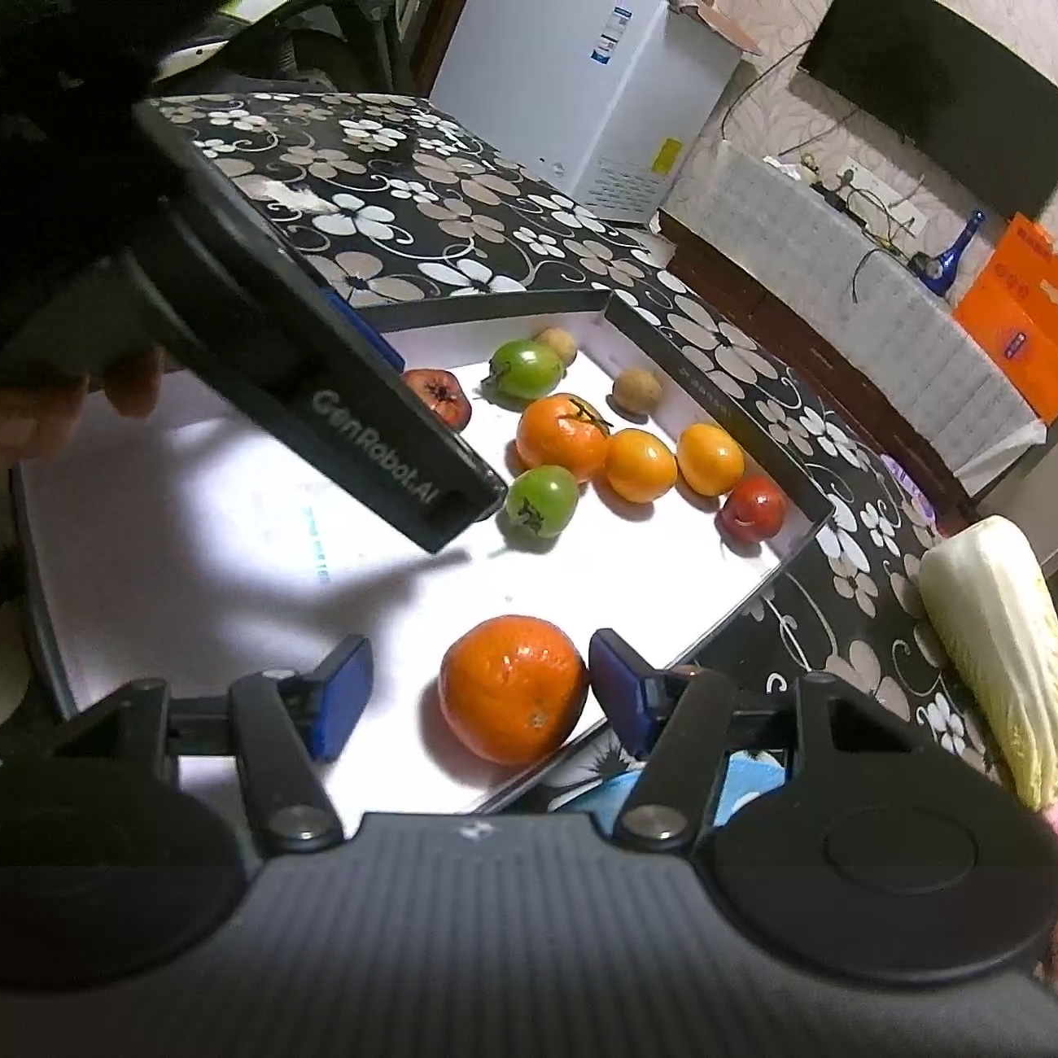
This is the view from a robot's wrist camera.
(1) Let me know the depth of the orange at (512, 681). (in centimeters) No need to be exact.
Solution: roughly 14 cm
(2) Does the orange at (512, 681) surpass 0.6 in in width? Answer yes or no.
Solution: yes
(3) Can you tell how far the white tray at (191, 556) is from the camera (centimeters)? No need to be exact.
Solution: roughly 18 cm
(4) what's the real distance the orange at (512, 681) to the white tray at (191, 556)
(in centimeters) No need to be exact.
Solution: roughly 11 cm
